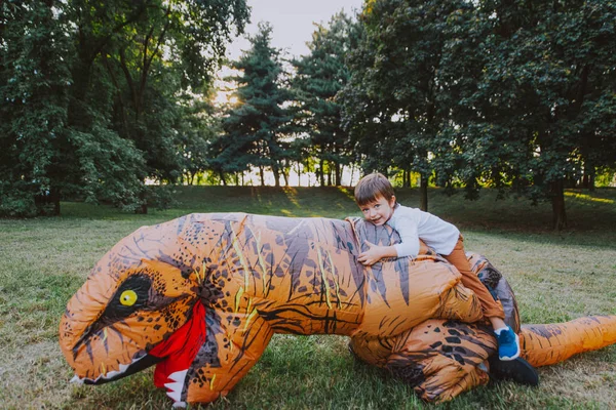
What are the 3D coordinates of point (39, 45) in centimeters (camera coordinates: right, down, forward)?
(-1085, -645, 1365)

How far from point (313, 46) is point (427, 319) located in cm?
3228

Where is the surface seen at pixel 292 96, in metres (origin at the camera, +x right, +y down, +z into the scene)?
(-1.45, -9.88, 30.80)

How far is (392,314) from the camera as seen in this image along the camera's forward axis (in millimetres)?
2279

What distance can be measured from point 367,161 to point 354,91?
401 centimetres

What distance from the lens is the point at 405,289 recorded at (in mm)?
2287

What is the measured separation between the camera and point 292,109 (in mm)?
31109

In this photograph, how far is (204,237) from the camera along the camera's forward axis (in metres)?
2.24

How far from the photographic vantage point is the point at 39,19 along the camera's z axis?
13812mm

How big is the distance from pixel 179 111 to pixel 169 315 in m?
24.6

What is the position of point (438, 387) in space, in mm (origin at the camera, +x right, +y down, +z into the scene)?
(896, 1254, 2311)

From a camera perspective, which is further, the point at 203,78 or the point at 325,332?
the point at 203,78

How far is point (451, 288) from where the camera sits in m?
2.33

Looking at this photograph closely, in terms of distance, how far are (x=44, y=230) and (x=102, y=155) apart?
5.37 metres

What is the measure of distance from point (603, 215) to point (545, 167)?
7.62 m

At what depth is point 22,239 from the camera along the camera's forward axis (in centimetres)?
882

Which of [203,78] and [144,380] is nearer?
[144,380]

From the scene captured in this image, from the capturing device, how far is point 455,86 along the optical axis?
14859 mm

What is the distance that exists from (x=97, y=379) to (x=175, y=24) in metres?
21.4

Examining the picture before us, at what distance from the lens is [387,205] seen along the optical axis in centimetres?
263

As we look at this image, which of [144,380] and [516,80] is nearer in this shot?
[144,380]

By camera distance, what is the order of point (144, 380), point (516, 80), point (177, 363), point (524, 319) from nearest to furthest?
point (177, 363), point (144, 380), point (524, 319), point (516, 80)

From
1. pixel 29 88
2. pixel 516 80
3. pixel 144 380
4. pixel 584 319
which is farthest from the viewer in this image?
pixel 29 88
